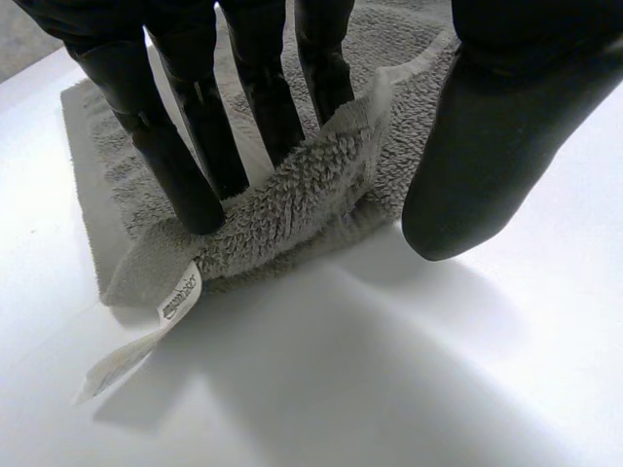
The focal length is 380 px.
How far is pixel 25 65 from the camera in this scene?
53.0 centimetres

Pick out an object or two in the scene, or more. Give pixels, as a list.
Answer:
- white label (149, 339)

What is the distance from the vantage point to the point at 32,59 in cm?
53.2
